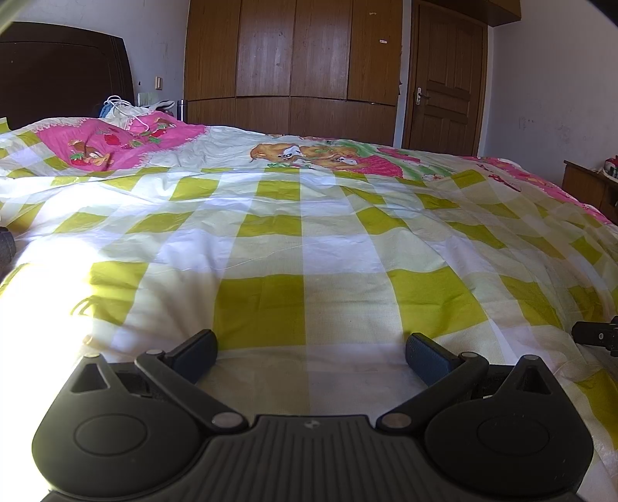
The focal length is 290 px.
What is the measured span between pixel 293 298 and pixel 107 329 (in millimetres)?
109

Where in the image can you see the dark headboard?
[62,73]

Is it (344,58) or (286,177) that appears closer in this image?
(286,177)

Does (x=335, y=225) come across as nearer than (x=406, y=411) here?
No

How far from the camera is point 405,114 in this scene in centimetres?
241.7

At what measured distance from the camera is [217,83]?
1.764 meters

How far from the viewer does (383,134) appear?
2050 mm

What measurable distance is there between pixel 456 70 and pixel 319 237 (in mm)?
3130

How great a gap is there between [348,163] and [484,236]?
0.365 m

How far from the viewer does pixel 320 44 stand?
1650 mm

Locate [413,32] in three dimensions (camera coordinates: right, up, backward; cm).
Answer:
(99.4, 230.6, -196.0)

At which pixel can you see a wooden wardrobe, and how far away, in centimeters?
(293, 65), 173.5 centimeters

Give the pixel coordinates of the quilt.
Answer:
[309,247]

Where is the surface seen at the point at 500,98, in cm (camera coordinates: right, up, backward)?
(196.5, 177.7, -212.8)

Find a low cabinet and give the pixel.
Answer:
(587, 185)

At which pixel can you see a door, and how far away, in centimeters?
(443, 85), 223.1 centimeters

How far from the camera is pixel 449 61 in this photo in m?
2.099

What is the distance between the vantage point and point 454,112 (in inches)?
93.91

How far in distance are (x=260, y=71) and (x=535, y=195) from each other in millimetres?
1991

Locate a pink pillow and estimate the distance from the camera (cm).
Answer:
(112,145), 53.7 cm

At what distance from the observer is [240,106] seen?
6.150 feet

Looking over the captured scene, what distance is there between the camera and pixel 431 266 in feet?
0.645

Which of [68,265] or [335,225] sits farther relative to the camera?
[335,225]
